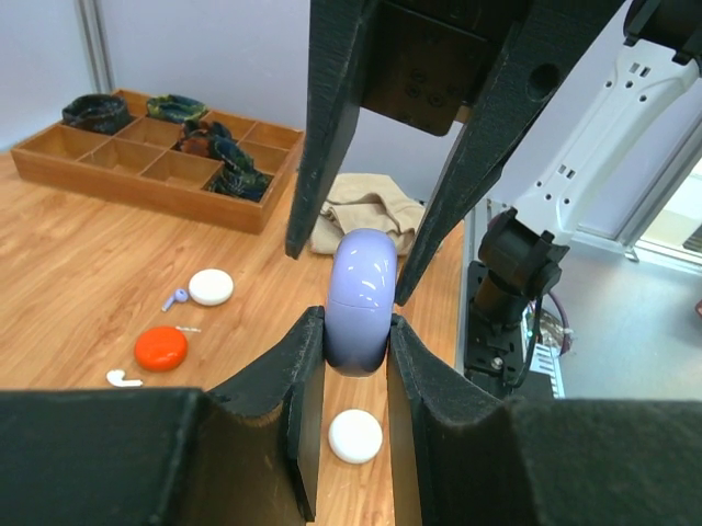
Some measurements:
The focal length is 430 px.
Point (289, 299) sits 0.522 meters from the camera.
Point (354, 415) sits 0.402 meters from the camera.
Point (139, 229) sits 0.567 meters from the camera.
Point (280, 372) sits 0.089 meters from the camera.
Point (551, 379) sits 0.500 meters from the camera.
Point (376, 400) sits 0.440 meters from the camera.
